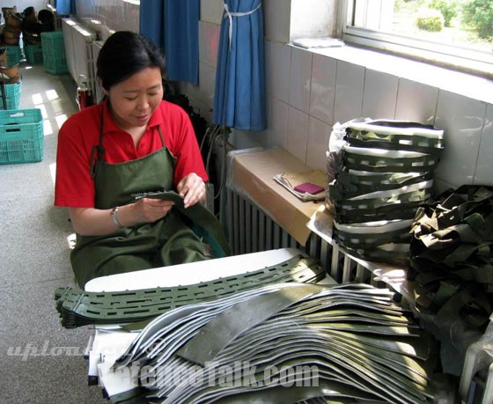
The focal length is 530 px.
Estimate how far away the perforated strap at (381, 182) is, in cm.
133.4
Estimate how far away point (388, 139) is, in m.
1.322
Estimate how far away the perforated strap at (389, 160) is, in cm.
132.6
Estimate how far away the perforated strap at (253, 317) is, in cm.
120.5
